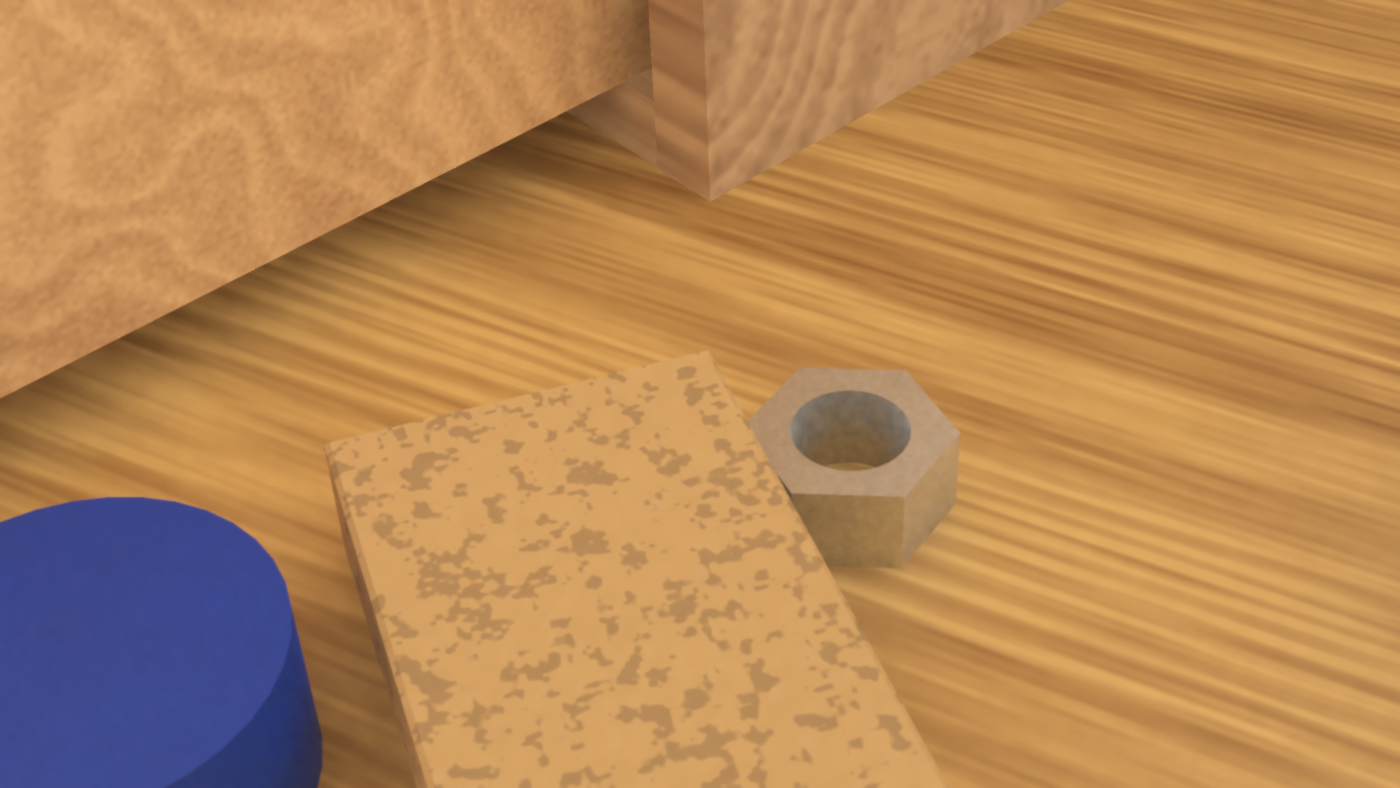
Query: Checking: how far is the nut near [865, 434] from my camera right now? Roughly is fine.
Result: ~29 cm
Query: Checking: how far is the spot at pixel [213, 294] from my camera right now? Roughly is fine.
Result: ~33 cm
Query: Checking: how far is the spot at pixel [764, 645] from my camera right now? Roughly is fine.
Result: ~24 cm
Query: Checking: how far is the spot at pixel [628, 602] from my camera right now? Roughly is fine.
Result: ~25 cm
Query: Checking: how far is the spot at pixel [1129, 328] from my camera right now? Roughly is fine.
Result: ~31 cm
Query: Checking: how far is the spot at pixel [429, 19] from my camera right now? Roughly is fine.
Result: ~31 cm
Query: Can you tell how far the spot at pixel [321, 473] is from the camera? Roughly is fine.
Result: ~30 cm
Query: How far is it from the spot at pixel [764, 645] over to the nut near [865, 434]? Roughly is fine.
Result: ~6 cm
